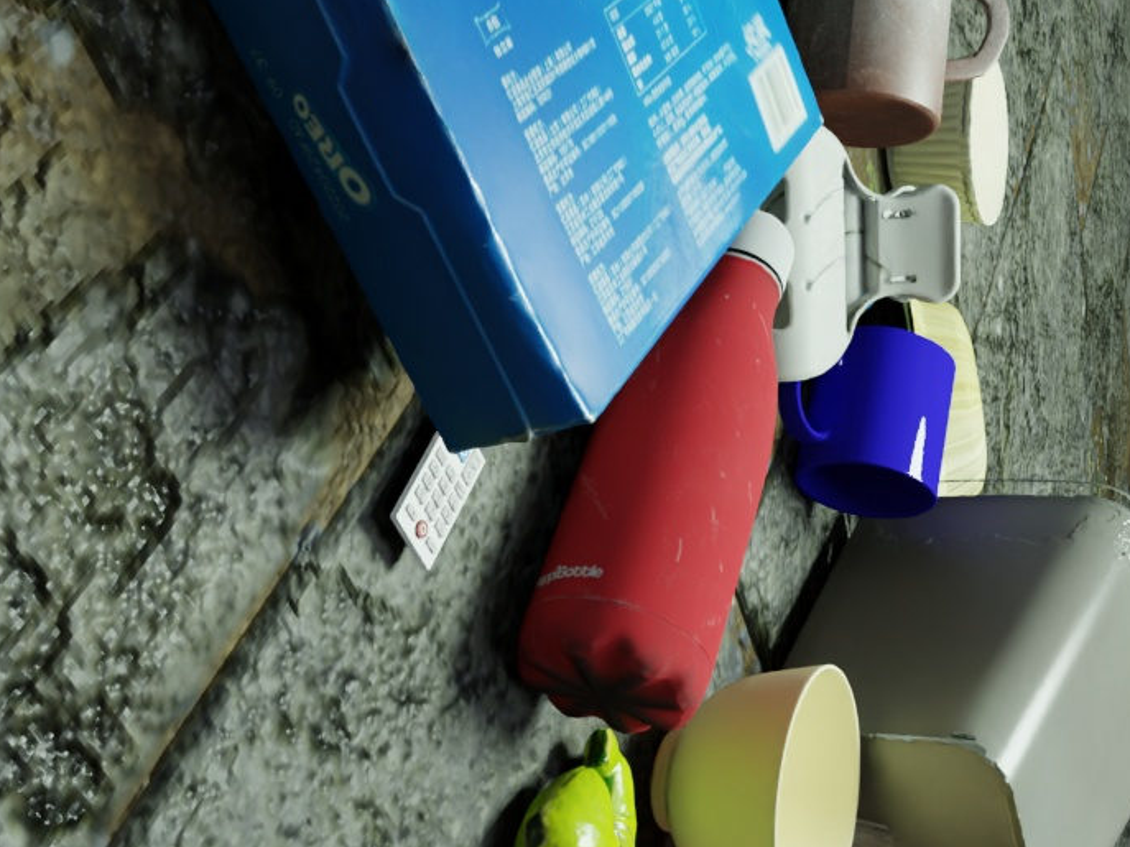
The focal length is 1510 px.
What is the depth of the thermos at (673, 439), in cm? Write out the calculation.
Opposite edges: (762, 211), (610, 726)
Physical size across the line of sight ≈ 21.9 cm
Size in the image = √((762 − 610)² + (726 − 211)²) = 537 px
Distance from the camera = focal length × physical size ÷ size in the image = 1510 × 21.9 ÷ 537 = 61.6 cm
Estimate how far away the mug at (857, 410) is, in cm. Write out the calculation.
Opposite edges: (875, 324), (874, 519)
Physical size across the line of sight ≈ 10.9 cm
Size in the image = √((875 − 874)² + (519 − 324)²) = 195 px
Distance from the camera = focal length × physical size ÷ size in the image = 1510 × 10.9 ÷ 195 = 84.4 cm
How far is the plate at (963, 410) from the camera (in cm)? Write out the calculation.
Opposite edges: (937, 302), (969, 496)
Physical size across the line of sight ≈ 12.9 cm
Size in the image = √((969 − 937)² + (496 − 302)²) = 197 px
Distance from the camera = focal length × physical size ÷ size in the image = 1510 × 12.9 ÷ 197 = 98.9 cm
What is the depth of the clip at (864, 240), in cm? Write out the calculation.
Opposite edges: (819, 129), (817, 376)
Physical size across the line of sight ≈ 12.1 cm
Size in the image = √((819 − 817)² + (376 − 129)²) = 247 px
Distance from the camera = focal length × physical size ÷ size in the image = 1510 × 12.1 ÷ 247 = 74.0 cm
